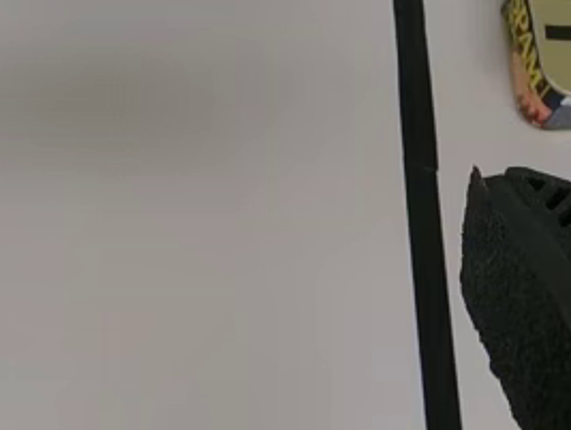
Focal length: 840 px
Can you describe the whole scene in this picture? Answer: A mostly bare, pale grey surface is crossed by a long black strip running from top to bottom, right of center. Part of a Spam can with a yellowish lid and a colorful label shows in the top right corner. A dark, rough-edged gripper finger reaches in at the right edge.
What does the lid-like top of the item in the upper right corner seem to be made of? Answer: Metal
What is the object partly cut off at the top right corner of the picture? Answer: A can of Spam
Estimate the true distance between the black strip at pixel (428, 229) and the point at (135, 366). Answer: 17.2 centimetres
